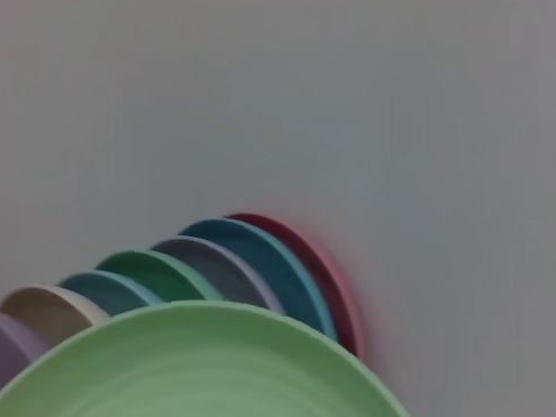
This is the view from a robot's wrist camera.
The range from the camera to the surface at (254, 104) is 48.6 centimetres.
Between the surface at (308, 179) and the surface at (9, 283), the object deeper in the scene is the surface at (9, 283).
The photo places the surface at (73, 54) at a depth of 57.6 centimetres.
